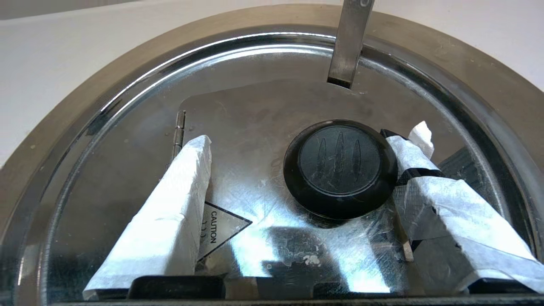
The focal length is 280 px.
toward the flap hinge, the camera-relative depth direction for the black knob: farther
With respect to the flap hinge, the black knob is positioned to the right in the frame.
